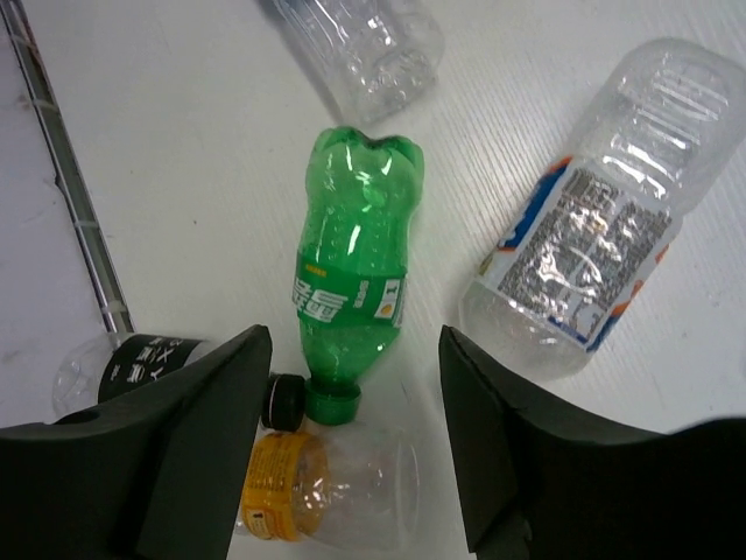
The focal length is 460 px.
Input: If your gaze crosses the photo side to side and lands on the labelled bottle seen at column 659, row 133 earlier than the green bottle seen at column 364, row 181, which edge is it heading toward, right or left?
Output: left
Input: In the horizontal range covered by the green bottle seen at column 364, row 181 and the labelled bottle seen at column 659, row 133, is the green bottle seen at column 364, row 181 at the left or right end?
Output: left
